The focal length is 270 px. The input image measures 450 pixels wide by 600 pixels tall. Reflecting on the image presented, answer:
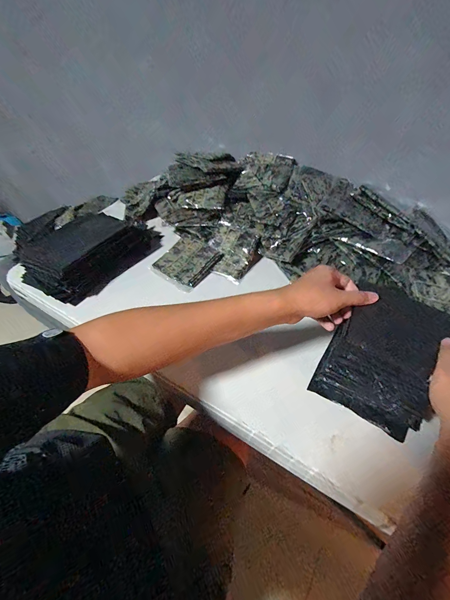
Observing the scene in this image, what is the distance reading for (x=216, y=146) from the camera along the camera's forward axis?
77.6 cm

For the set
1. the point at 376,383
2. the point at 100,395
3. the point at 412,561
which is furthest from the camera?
the point at 100,395

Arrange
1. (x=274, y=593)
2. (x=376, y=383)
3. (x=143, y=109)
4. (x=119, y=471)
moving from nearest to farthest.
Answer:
(x=376, y=383) → (x=119, y=471) → (x=143, y=109) → (x=274, y=593)

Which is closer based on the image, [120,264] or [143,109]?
[143,109]

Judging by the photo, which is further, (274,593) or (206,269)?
(274,593)

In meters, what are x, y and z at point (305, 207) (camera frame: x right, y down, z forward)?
(0.173, -0.200, 0.572)

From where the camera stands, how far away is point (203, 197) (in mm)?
672

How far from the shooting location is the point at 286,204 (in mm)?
599

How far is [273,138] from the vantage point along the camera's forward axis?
0.797m

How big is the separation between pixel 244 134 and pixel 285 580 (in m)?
1.370

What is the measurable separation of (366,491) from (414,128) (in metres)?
0.716

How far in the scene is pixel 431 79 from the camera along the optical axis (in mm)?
524

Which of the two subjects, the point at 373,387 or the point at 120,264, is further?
the point at 120,264

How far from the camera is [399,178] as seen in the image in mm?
650

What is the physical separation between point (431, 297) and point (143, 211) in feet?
2.315

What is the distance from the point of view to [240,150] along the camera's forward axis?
805 millimetres

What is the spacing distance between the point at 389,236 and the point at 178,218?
479 millimetres

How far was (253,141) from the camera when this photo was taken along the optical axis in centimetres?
79.4

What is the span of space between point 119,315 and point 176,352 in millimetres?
87

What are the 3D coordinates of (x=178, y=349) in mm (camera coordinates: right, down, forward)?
(-61, 65, 347)

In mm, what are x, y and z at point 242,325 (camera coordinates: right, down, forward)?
(24, 33, 351)

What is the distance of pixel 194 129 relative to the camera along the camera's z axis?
702 mm

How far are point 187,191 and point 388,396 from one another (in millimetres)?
601
